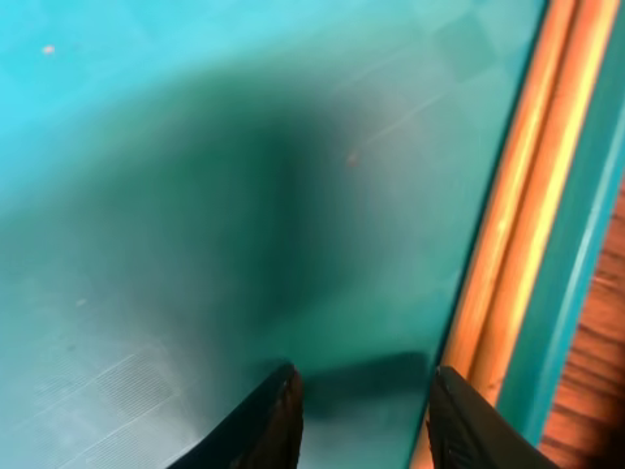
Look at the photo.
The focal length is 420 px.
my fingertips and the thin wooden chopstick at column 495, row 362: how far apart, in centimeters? 3.3
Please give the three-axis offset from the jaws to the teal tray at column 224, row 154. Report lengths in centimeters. left: 3.0, then up: 4.8, then forward: 1.9
